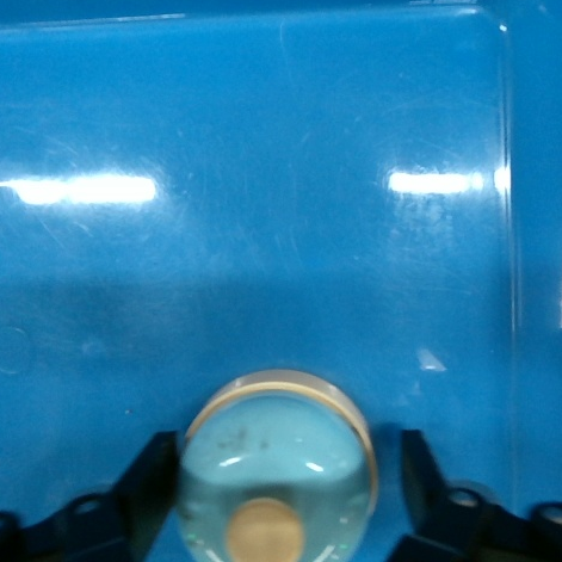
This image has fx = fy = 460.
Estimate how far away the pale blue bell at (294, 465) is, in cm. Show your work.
Physical size ≈ 5.8 cm
Endpoints: (180, 465), (376, 465)
Size in the image = 376 - 180 = 196 px
Depth = focal length × physical size / size in the image = 460 × 5.8 / 196 = 13.6 cm
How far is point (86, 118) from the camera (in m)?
0.151
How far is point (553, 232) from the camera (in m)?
0.134
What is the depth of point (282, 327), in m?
0.154
